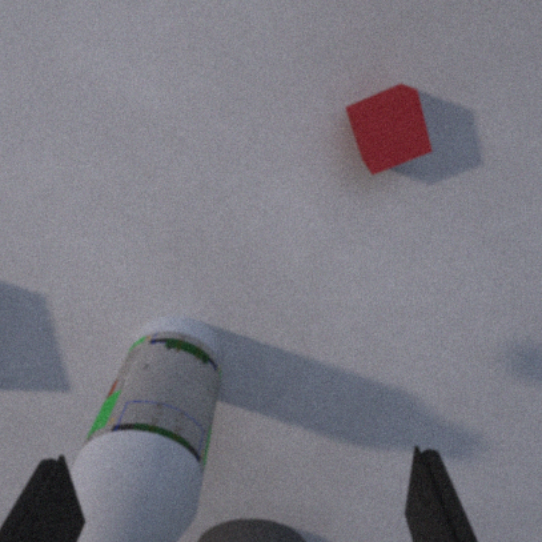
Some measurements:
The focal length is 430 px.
[INFO] dist the bottle seen at (x=139, y=480) to the block seen at (x=389, y=128): 16.6 centimeters
[INFO] nearer the camera, the bottle seen at (x=139, y=480) or the spot at (x=388, y=418): the bottle seen at (x=139, y=480)
[INFO] est. distance the spot at (x=364, y=304) to the spot at (x=388, y=418): 9.4 centimeters
[INFO] depth reading for the block seen at (x=389, y=128): 17.0 centimeters
[INFO] the spot at (x=67, y=11) observed depth: 17.6 centimeters
[INFO] the spot at (x=5, y=184) observed depth: 21.1 centimeters
[INFO] estimated depth of the spot at (x=364, y=304): 24.0 centimeters
[INFO] 3D distance between the spot at (x=312, y=179) and the spot at (x=5, y=184): 15.0 centimeters
